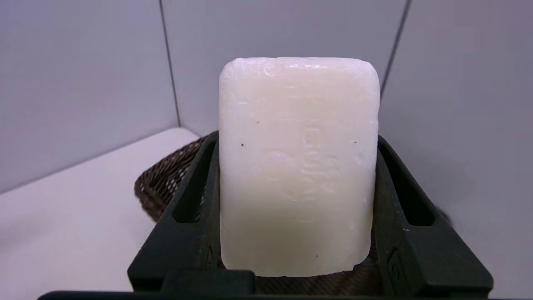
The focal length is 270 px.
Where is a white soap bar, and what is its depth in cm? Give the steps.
Pixel: (298, 103)
Edge pixels: (299, 58), (299, 276)
Size in the image = 276 - 58 = 218 px
Real size ≈ 8.7 cm
Distance from the camera = focal length * real size / size in the image = 270 * 8.7 / 218 = 10.8 cm
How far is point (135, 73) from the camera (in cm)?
48.6
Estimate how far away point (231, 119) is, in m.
0.105
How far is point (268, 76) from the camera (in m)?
0.101
